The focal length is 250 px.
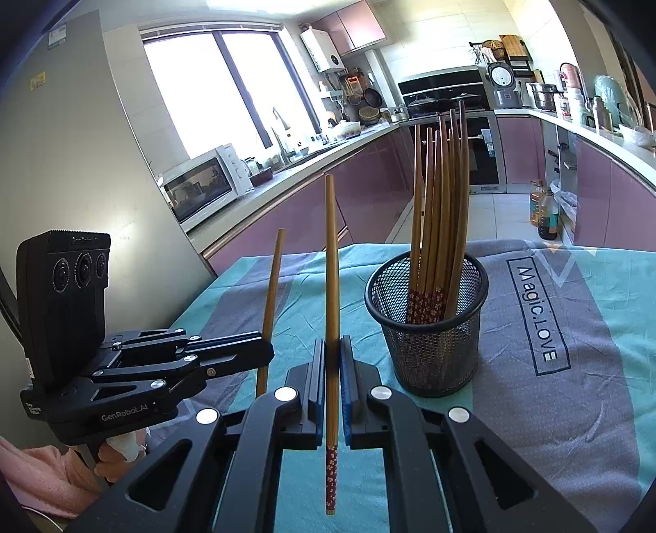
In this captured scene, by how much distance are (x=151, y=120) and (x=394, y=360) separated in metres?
1.33

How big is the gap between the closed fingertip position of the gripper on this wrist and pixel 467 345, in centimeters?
9.2

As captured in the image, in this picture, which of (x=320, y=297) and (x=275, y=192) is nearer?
(x=320, y=297)

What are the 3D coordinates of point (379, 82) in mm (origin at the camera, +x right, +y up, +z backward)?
(517, 2080, -1953)

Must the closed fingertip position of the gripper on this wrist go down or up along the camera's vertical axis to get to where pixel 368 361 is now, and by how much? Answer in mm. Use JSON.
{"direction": "down", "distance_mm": 37}

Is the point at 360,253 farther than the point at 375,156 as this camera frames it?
No

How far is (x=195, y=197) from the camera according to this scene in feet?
2.54

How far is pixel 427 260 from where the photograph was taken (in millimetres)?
175

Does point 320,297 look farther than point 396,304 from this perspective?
Yes

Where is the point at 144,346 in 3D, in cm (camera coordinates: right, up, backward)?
(-11.6, -3.9, -12.2)

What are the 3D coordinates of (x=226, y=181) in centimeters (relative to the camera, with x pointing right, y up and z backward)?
(-40.7, 40.1, -87.2)

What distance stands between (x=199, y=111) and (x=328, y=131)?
1163 millimetres

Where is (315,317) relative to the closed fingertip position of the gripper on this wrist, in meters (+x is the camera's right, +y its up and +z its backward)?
(-0.019, -0.005, -0.179)

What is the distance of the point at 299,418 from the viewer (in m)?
0.07

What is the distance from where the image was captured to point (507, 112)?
4.081 ft

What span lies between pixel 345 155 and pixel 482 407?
52.64 inches

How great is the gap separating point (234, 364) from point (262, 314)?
24.0cm

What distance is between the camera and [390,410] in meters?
0.07

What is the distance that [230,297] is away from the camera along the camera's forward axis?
42.0cm

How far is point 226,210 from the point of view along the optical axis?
81.6 centimetres

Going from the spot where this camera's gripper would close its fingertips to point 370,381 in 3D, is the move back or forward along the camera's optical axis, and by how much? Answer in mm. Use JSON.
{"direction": "back", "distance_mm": 46}

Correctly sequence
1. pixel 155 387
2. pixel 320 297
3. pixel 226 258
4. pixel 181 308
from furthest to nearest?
pixel 226 258
pixel 181 308
pixel 320 297
pixel 155 387

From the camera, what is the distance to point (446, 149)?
155 mm

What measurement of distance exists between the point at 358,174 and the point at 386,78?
63.83 inches

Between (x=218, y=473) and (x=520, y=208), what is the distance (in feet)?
7.20

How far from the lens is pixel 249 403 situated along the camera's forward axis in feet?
0.77

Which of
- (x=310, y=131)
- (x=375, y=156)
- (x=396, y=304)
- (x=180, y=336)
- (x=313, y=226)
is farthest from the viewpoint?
(x=310, y=131)
